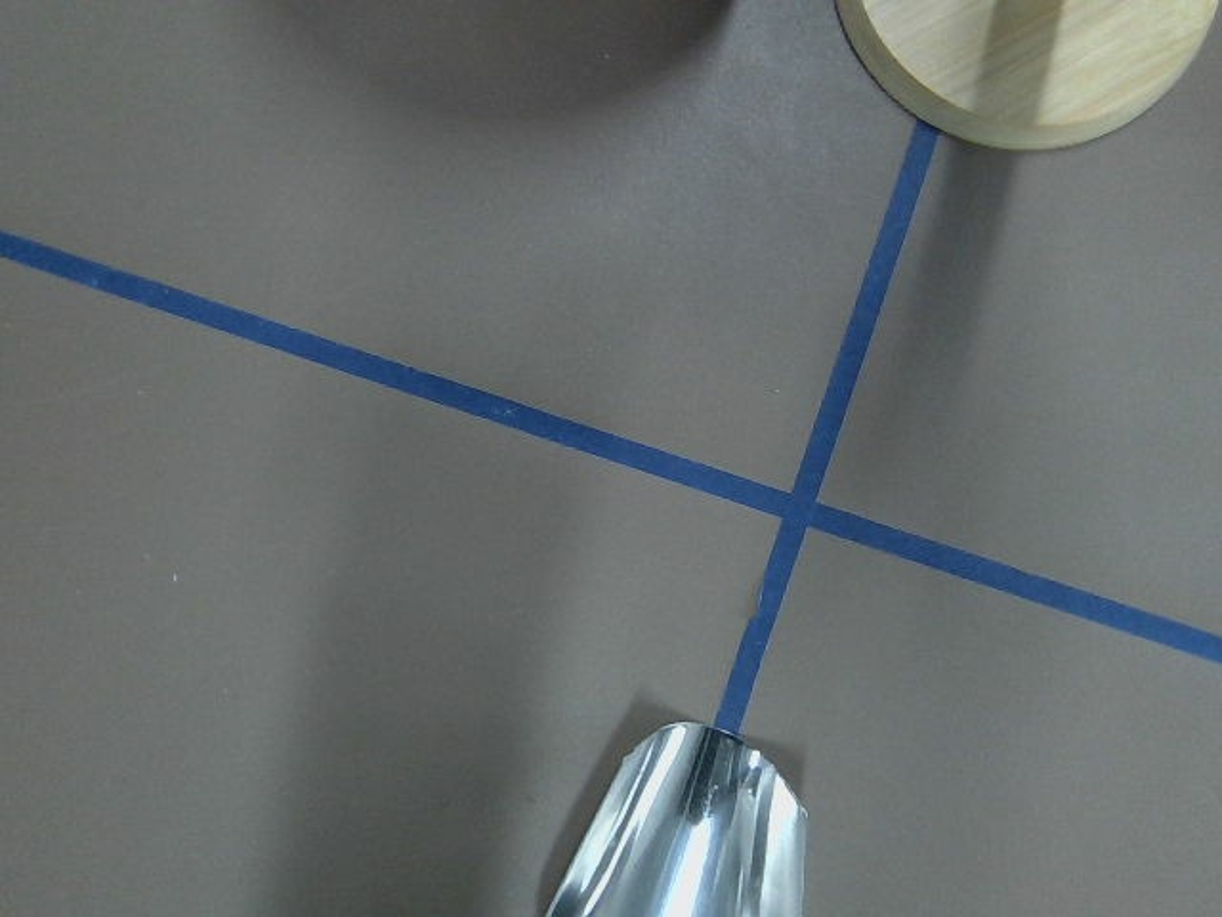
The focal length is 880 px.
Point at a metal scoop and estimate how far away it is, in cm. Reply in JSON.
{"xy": [697, 831], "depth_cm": 31.6}
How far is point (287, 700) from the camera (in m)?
0.338
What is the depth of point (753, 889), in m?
0.314
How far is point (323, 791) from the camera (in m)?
0.337
